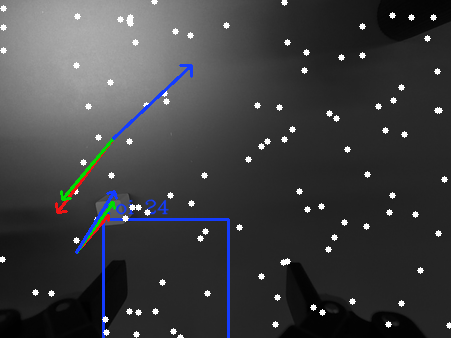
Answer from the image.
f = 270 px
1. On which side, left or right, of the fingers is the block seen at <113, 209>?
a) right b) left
b
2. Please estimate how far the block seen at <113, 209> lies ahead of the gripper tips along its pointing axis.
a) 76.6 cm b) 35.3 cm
b
